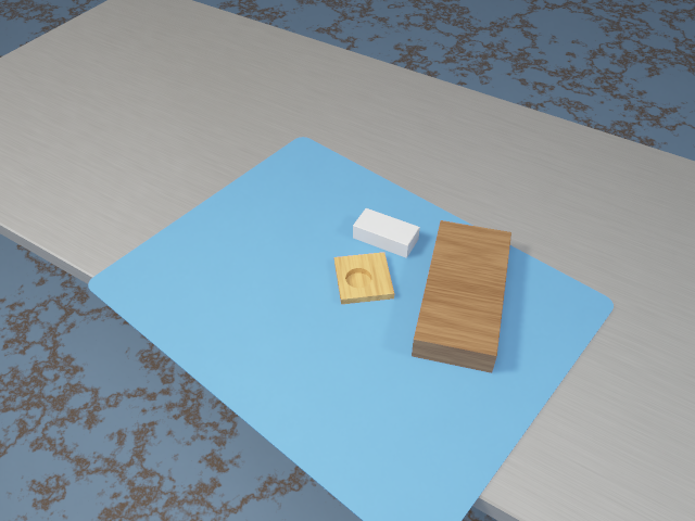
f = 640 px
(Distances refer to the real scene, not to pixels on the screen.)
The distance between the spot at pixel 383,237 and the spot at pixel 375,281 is 62 millimetres.
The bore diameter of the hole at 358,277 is 31 millimetres.
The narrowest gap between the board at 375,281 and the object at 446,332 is 34 millimetres.
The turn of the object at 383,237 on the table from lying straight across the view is 28°.
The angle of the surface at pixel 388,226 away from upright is 90°.
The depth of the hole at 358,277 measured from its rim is 9 millimetres.
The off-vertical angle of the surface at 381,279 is 90°.
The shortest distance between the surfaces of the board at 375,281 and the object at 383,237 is 11 millimetres.
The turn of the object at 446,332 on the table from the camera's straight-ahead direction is 15°.
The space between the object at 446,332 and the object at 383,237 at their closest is 23 millimetres.
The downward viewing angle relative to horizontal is 48°.
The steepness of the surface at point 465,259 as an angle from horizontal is 0°.
